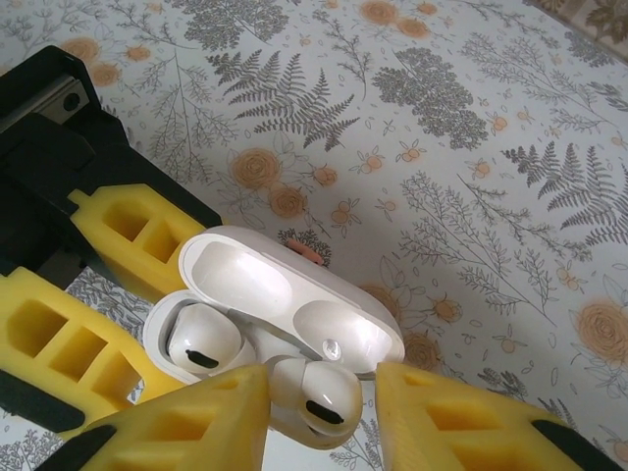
Question: How far off is pixel (134, 179) from whoever took this picture? Answer in a sentence.
Answer: In this image, the depth of pixel (134, 179) is roughly 10.5 cm.

Question: How much distance separates the camera from pixel (409, 341)? Tell me briefly.
Answer: Pixel (409, 341) is at a depth of 26.3 cm.

Question: Which would the camera see as farther away: pixel (360, 31) or pixel (46, 138)? Answer in a sentence.
Answer: Of pixel (360, 31) and pixel (46, 138), the one farther from the camera is pixel (360, 31).

Question: Distance between pixel (360, 31) and pixel (86, 329) please
Answer in a sentence.
Answer: In the real scene, pixel (360, 31) and pixel (86, 329) are separated by 39.6 cm, point to point.

Question: From the camera, how far is pixel (143, 352)? Tell me briefly.
Answer: In camera coordinates, pixel (143, 352) has a depth of 9.6 cm.

Question: Give me the depth of pixel (86, 329). Tell me briefly.
Answer: Measured from the camera, pixel (86, 329) is 9.2 cm away.

Question: What's the distance to pixel (370, 31) from the camera position? Tell me briefly.
Answer: The picture puts pixel (370, 31) at a depth of 39.6 cm.

